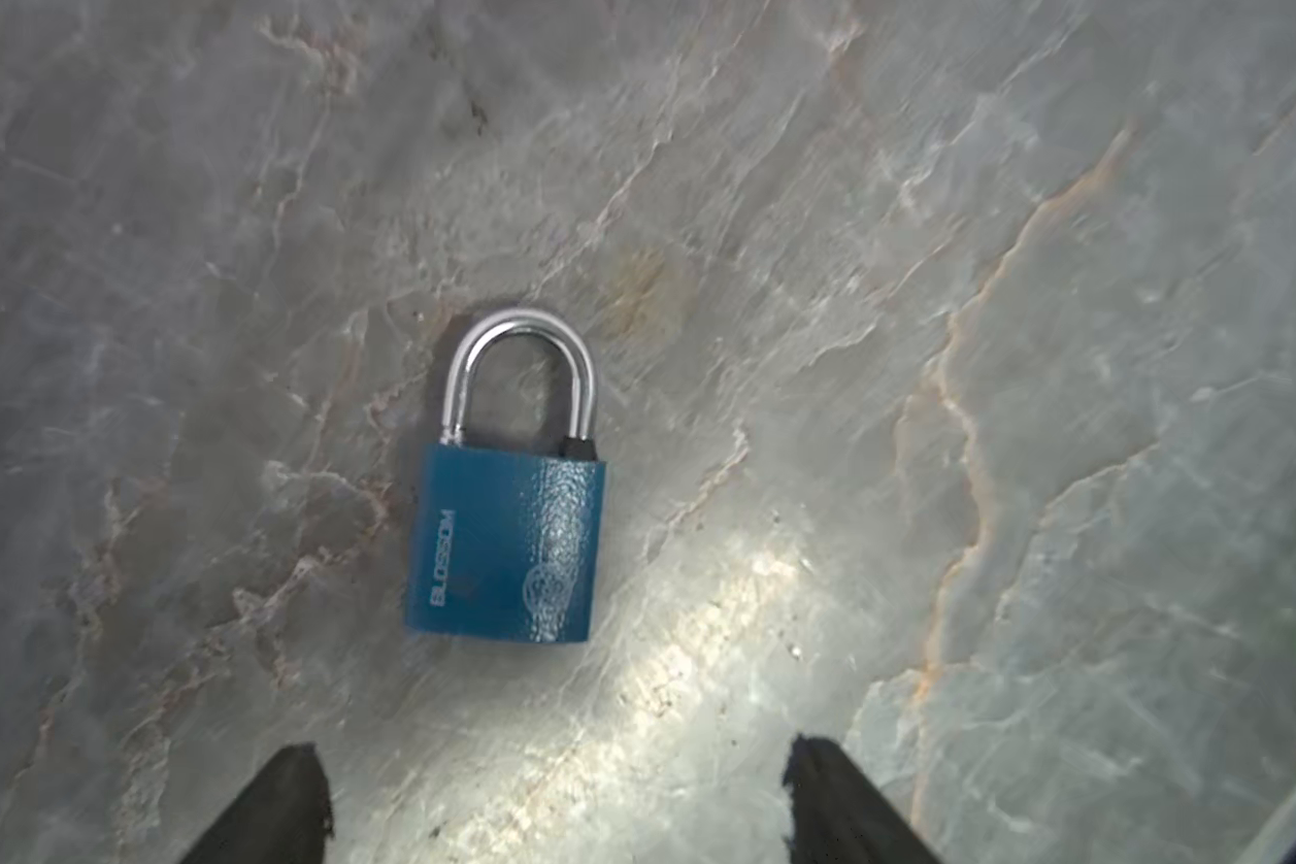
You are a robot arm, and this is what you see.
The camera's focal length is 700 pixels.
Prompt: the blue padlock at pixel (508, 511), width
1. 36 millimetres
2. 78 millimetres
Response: 1. 36 millimetres

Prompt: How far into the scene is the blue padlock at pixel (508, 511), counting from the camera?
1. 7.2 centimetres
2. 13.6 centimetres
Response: 2. 13.6 centimetres

